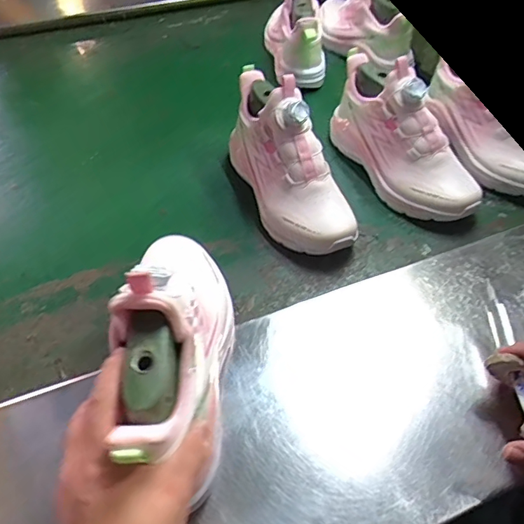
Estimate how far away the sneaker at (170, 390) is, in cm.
40.5
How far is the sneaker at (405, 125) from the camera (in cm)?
65.4
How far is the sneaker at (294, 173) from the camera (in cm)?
62.0
